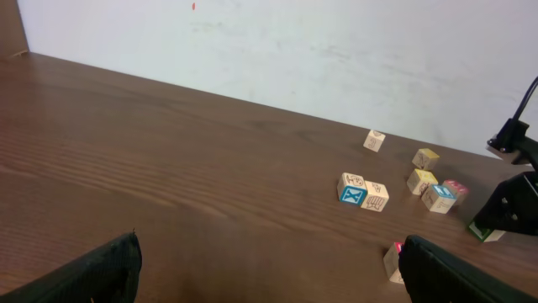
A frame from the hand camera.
In the left-right direction, the small pale cube at (376,200) is displaced from the claw by 144 mm right.
Looking down the gripper's axis, the fingertips are behind the small pale cube at (376,200) by 236 mm.
